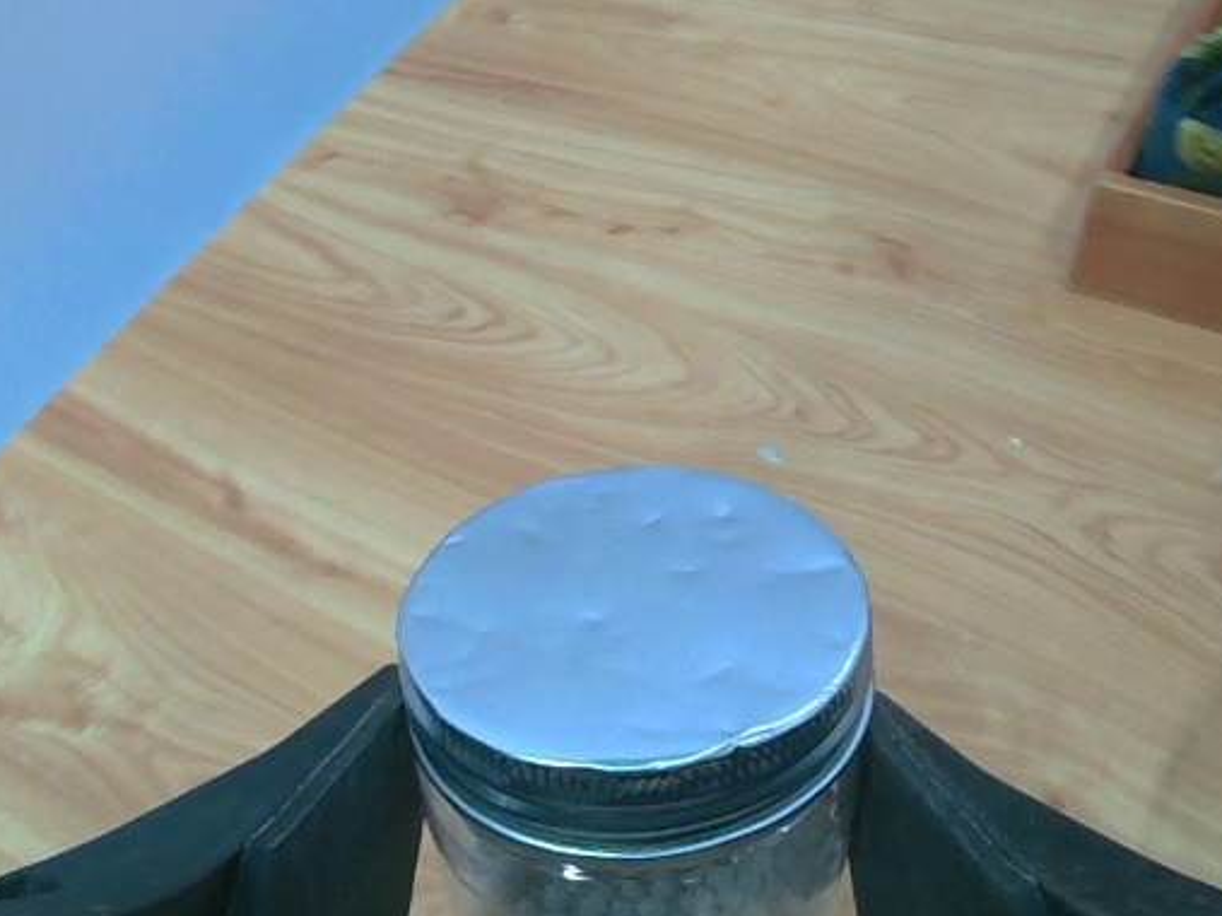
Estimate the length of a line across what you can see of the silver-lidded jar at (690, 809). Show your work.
Actual size ≈ 4.9 cm
Opposite edges: (427, 809), (849, 809)
Apparent size = 849 - 427 = 422 px
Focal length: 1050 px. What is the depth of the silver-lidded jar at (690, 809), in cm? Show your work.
Depth = focal length * actual size / apparent size = 1050 * 4.9 / 422 = 12.2 cm
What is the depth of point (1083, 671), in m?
0.308
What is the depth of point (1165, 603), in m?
0.315
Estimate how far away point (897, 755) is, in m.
0.120
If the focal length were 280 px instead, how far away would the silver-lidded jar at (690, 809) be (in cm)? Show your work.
Depth = focal length * actual size / apparent size = 280 * 4.9 / 422 = 3.3 cm
